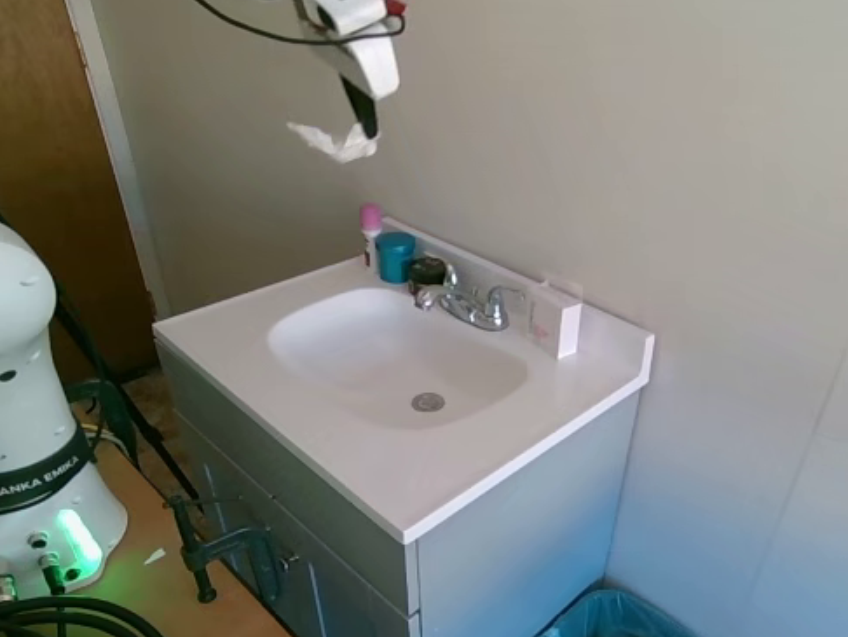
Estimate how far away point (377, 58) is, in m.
0.805
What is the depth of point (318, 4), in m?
0.778
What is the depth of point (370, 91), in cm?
82.8
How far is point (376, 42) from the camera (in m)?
0.796
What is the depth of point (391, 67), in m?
0.820
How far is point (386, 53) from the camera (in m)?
0.807
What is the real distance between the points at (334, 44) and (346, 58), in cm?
3.1
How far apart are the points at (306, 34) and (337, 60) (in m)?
0.093
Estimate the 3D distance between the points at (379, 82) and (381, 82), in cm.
0.2
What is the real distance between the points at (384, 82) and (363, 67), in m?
0.032
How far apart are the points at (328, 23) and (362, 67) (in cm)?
5.7
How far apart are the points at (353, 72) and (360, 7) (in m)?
0.084
